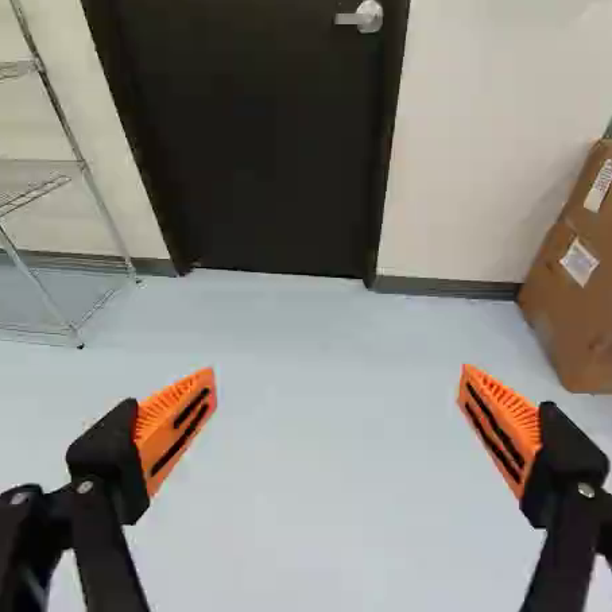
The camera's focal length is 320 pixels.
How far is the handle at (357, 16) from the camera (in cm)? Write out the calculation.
Actual span ≈ 14.6 cm
Endpoints: (334, 16), (383, 16)
Apparent span = 383 − 334 = 49 px
Depth = focal length × actual span ÷ apparent span = 320 × 14.6 ÷ 49 = 95.3 cm
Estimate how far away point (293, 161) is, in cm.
126.7
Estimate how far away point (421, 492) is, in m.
0.858
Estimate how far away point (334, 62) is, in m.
1.047
